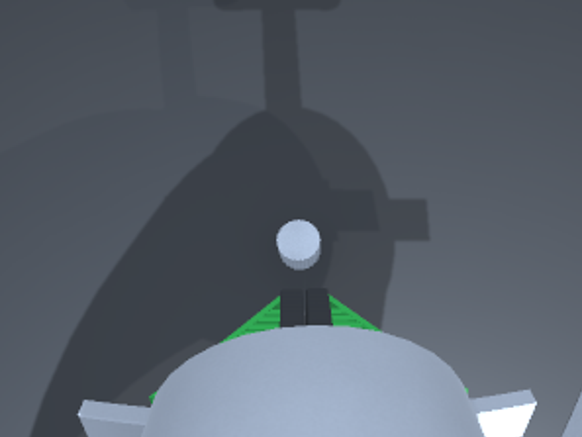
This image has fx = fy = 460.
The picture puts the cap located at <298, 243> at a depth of 0.216 m.
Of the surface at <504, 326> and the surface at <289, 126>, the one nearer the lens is the surface at <504, 326>.
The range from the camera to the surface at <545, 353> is 0.199 m.
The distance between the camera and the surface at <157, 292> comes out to 0.226 m.
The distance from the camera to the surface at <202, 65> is 0.283 m.
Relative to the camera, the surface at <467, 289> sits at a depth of 0.216 m.
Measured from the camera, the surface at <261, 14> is 0.298 m away.
